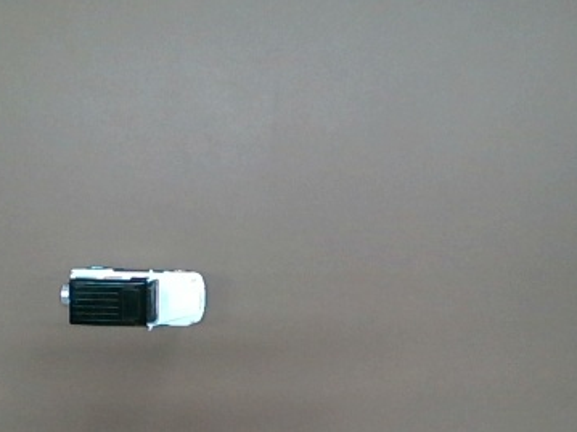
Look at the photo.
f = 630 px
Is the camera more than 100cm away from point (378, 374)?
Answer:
No.
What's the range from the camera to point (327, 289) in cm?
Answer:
61.5cm, roughly.
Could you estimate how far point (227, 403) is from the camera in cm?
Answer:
It's about 60.5cm away.
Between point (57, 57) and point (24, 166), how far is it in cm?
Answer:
Approximately 10.5cm.
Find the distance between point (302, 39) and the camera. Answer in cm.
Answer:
That's 60.6cm.
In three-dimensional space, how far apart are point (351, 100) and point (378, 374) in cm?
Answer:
My estimate is 26.9cm.
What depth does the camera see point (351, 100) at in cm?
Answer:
Estimated at 61.3cm.
